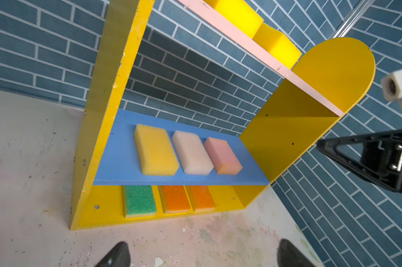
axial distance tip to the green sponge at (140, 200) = 0.27 metres.
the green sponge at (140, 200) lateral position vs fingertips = Left by 0.14 metres.
